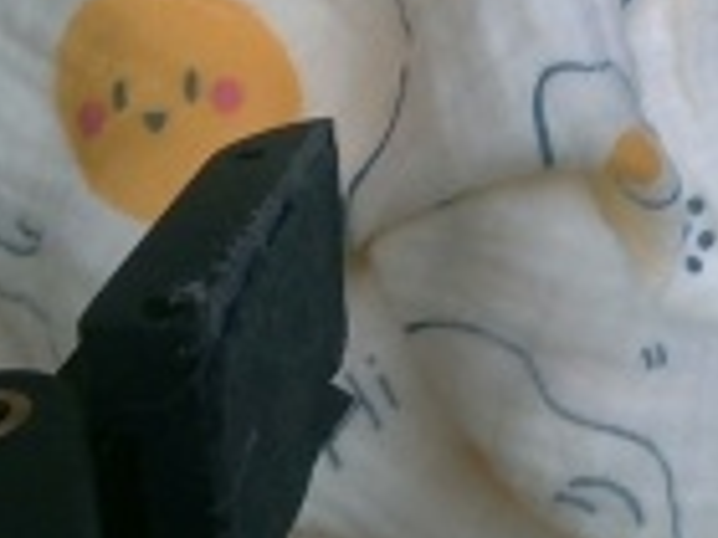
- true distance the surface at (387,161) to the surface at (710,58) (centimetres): 7
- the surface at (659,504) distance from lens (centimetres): 14
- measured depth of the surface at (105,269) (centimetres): 15
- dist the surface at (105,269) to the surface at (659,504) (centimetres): 7
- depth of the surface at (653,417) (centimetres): 14
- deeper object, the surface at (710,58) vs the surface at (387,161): surface at (710,58)
